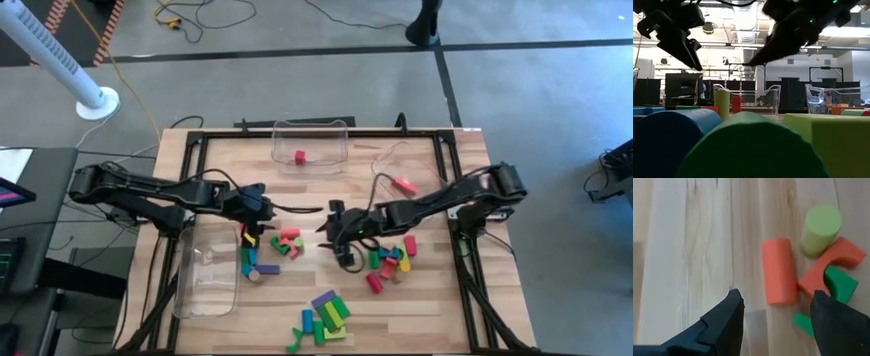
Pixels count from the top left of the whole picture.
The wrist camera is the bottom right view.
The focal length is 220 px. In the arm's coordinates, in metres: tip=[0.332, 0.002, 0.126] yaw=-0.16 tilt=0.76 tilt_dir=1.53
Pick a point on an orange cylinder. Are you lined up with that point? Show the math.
Orange cylinder: at (779, 272)
Spot straight below the gripper: (780, 330)
Error right in the picture ≈ 0.002 m
Error up in the picture ≈ 0.047 m
Picture right, in the arm's axes = (cos(yaw), sin(yaw)) = (cos(-0.16), sin(-0.16)) = (0.987, -0.159)
Picture up, in the arm's axes = (-sin(yaw), cos(yaw)) = (0.159, 0.987)
Move = error right × picture right + error up × picture up = 0.002 × (0.987, -0.159) + 0.047 × (0.159, 0.987) = (0.009, 0.046) m
Target = tip + move = (0.332, 0.002) + (0.009, 0.046) = (0.341, 0.048) m
Distance to move = √(0.009² + 0.046²) = 0.047 m
Lined up (within 0.02 m)? 0.047 ≥ 0.02, so no
